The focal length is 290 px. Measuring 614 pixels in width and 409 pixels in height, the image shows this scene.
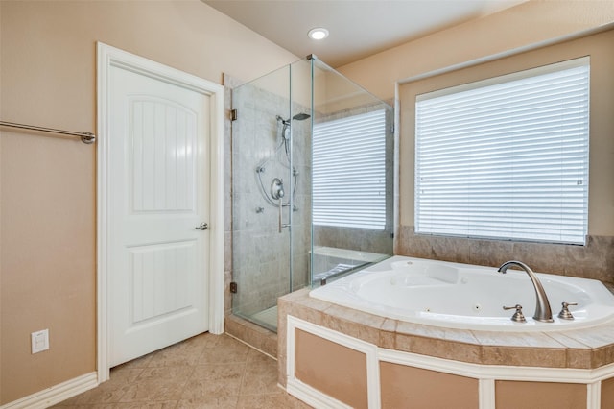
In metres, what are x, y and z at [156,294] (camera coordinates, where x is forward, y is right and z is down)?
(2.06, -1.08, 0.65)

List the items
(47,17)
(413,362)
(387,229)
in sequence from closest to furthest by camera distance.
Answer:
(413,362) → (47,17) → (387,229)

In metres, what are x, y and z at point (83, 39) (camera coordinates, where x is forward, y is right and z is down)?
(1.63, -1.28, -0.94)

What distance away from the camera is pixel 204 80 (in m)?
2.23

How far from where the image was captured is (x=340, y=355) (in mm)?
1401

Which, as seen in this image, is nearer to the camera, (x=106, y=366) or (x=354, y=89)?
(x=106, y=366)

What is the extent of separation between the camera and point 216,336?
7.59 feet

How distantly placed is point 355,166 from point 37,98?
208 centimetres

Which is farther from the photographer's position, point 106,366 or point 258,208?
point 258,208

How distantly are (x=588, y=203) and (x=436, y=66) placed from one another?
1556 millimetres

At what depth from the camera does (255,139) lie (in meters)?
2.43

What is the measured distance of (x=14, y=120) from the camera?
142 cm

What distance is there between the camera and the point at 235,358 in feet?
6.57

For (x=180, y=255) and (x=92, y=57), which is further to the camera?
(x=180, y=255)

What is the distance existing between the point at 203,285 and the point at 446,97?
2.66 metres

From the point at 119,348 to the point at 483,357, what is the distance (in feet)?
6.85

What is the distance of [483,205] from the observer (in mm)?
2385

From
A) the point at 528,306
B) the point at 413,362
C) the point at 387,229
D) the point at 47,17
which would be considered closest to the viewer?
the point at 413,362

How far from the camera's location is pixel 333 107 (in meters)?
2.25

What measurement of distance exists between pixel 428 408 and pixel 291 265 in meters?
1.30

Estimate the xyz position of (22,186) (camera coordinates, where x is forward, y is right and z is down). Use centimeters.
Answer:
(145, -144, -9)

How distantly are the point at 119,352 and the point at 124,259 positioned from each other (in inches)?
23.9

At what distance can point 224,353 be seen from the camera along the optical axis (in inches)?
81.2
